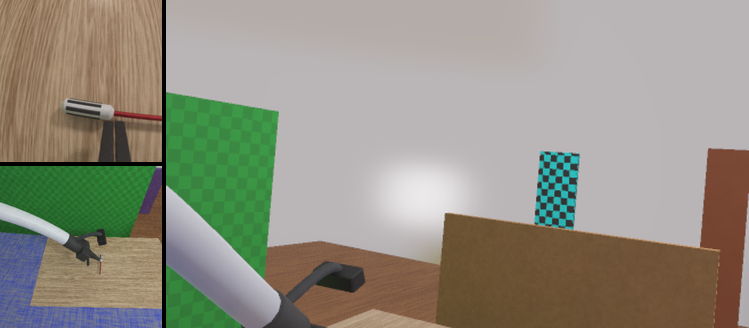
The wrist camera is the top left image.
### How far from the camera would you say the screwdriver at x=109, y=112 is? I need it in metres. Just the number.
0.123

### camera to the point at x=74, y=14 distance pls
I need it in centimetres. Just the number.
16.9

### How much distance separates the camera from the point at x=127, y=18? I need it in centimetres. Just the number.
15.7

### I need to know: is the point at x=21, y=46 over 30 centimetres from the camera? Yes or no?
No.

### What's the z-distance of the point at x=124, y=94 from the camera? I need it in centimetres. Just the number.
13.7

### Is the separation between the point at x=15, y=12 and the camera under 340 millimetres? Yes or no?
Yes.

